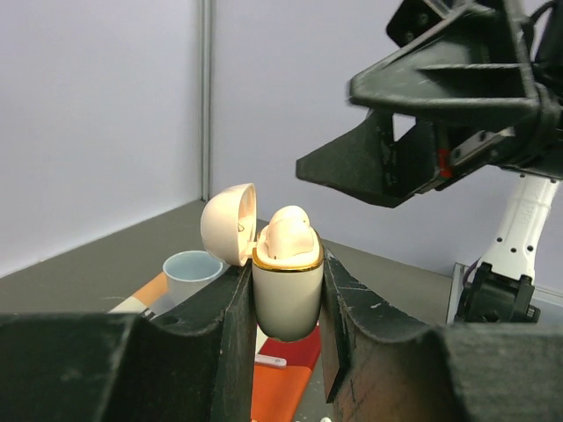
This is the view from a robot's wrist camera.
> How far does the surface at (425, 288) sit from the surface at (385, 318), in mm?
678 millimeters
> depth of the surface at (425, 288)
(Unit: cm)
68.7 centimeters
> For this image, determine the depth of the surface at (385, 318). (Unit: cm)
7.4 centimeters
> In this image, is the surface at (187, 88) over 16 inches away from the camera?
yes
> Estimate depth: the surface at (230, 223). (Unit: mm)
101 millimeters
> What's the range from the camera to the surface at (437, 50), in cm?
16.8 centimeters
